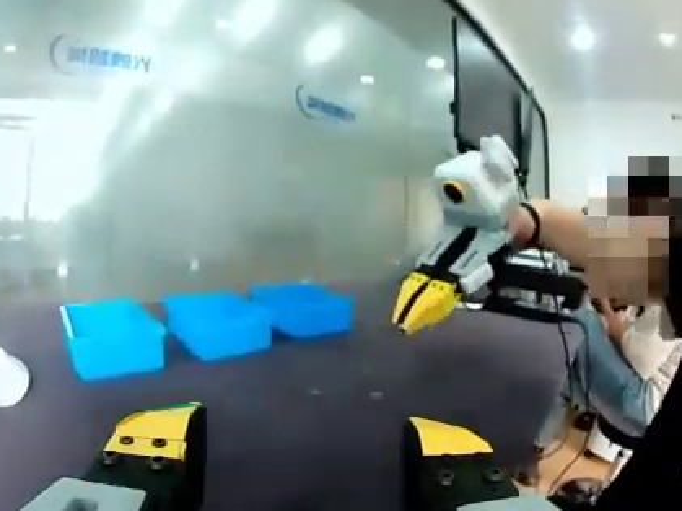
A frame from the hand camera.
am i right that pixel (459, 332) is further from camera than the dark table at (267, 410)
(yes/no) yes
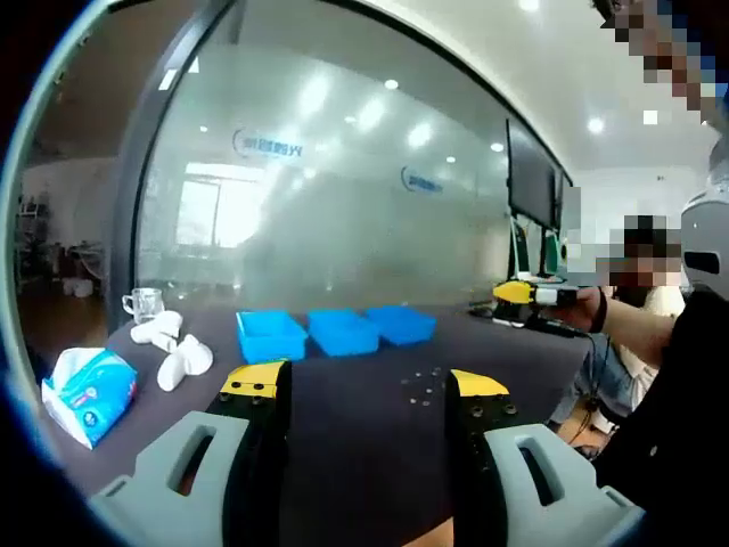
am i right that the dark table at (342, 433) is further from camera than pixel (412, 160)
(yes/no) no
